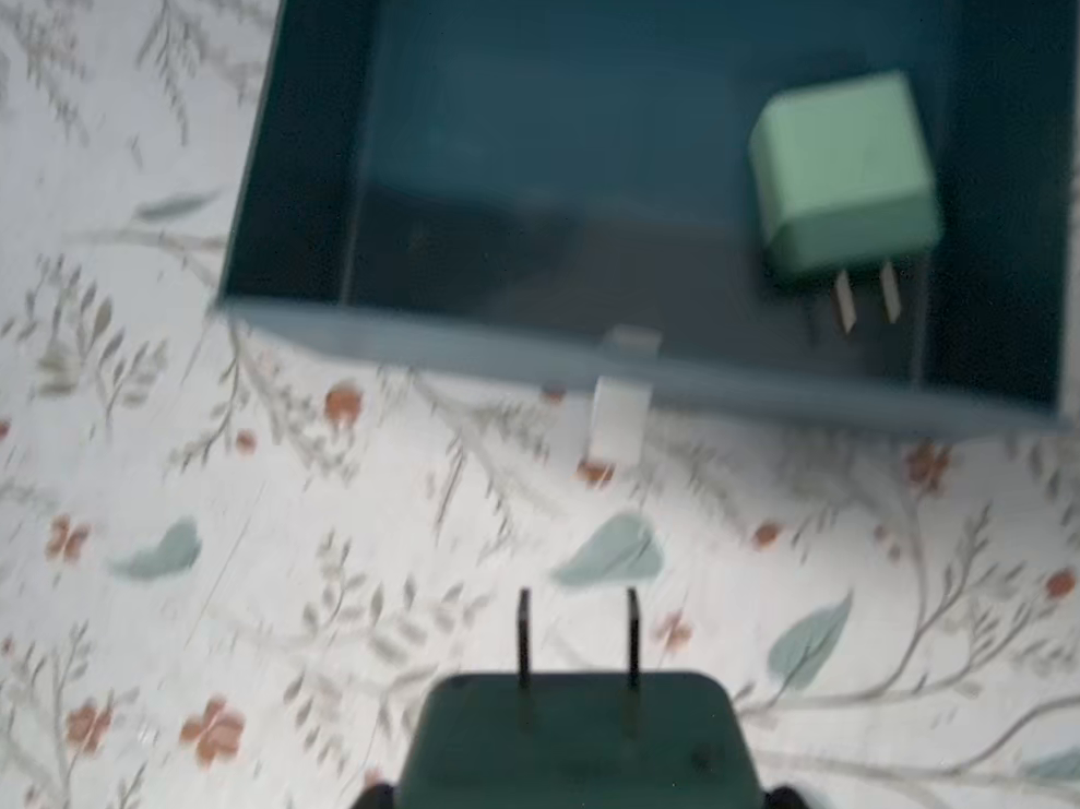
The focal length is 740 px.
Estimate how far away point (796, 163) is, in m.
0.195
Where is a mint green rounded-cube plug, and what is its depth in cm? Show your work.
Pixel: (850, 212)
Opposite edges: (826, 84), (859, 268)
Span in the image = √((859 - 826)² + (268 - 84)²) = 187 px
Real span ≈ 4.7 cm
Depth = focal length × real span / span in the image = 740 × 4.7 / 187 = 18.6 cm
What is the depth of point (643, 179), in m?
0.224
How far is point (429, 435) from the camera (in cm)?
21.7
